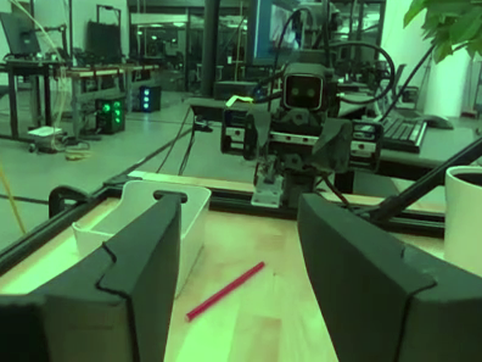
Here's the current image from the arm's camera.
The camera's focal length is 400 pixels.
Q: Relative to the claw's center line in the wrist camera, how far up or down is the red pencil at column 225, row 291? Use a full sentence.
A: In the gripper's frame, the red pencil at column 225, row 291's up/down displacement from the approach line is 0.277 m down.
